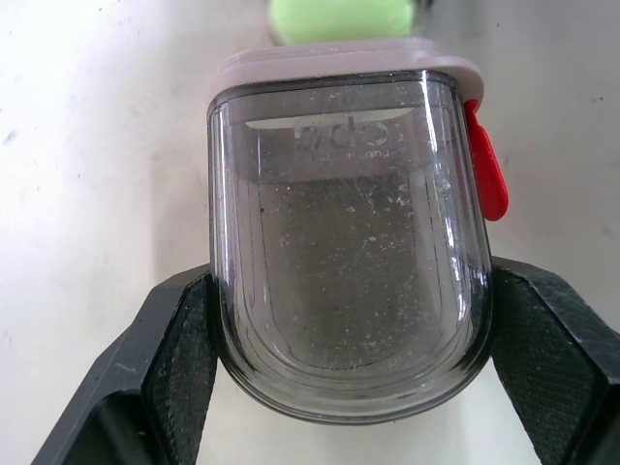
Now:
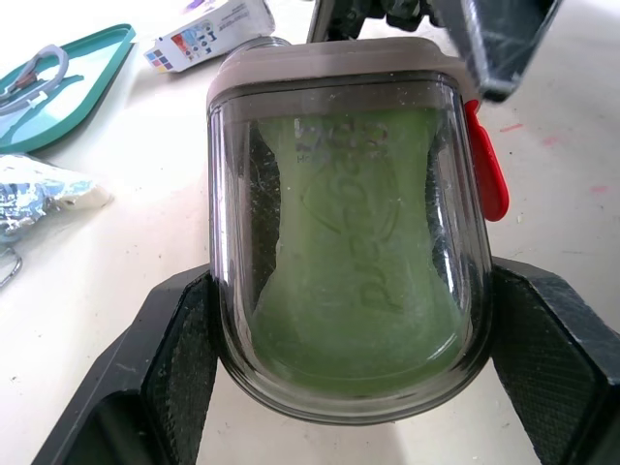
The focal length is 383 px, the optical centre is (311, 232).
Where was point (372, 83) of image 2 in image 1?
moved
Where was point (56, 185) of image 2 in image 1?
out of view
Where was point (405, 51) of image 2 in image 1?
moved
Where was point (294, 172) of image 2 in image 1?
moved
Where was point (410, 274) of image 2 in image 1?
moved
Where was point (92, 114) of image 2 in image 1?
out of view
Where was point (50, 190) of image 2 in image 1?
out of view
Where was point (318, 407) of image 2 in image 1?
moved
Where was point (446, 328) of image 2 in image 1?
moved
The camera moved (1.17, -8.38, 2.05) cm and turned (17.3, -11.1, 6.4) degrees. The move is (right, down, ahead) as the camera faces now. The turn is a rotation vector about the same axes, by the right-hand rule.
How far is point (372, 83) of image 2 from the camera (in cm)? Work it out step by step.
In image 1: it moved, so can't triangulate
Depth ≈ 8.7 cm
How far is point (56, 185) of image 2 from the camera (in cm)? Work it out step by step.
In image 1: out of view, so can't triangulate
Depth ≈ 25.9 cm
